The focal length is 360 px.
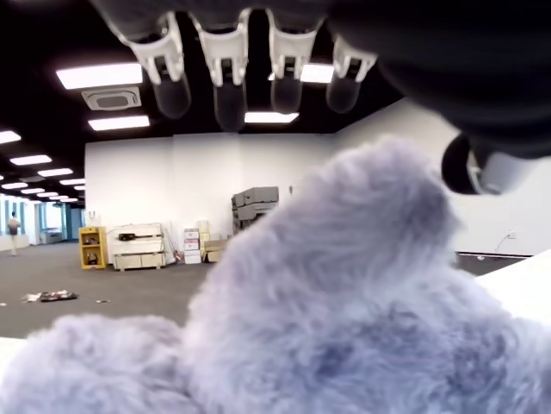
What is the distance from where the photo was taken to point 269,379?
0.08 meters

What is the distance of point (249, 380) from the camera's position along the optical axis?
0.274 ft

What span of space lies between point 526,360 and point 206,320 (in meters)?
0.09

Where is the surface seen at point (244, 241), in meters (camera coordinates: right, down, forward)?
(-0.007, 0.008, 0.093)

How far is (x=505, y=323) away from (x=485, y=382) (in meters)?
0.02

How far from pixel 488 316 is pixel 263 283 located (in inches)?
2.79

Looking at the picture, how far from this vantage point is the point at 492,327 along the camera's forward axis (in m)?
0.09

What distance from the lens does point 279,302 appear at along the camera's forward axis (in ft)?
0.28

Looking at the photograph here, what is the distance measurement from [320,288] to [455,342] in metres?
0.04

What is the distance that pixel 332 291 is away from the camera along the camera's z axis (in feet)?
0.28

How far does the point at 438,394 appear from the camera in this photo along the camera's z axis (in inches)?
3.07

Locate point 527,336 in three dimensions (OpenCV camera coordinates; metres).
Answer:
(0.076, 0.038, 0.079)

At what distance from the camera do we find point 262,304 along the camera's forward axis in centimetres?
8.6

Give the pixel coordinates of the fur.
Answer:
(344,303)

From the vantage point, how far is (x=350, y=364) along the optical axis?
0.284 feet
